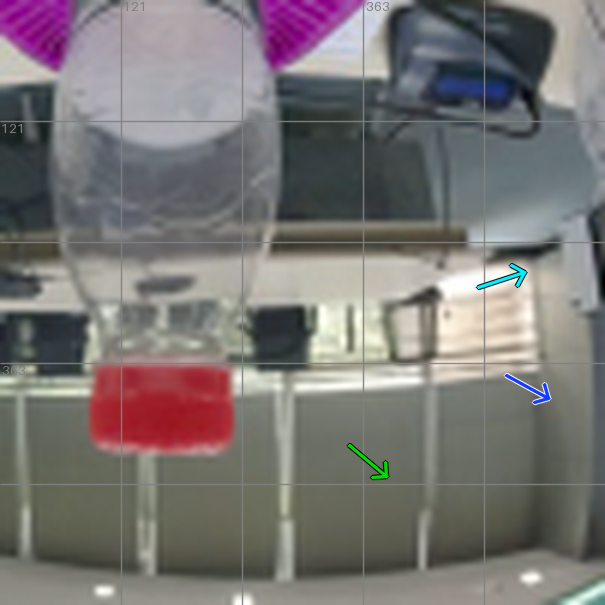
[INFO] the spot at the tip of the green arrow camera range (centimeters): 486
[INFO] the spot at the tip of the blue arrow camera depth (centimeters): 479
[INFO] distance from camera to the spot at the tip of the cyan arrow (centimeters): 519
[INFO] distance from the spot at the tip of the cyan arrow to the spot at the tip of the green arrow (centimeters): 248
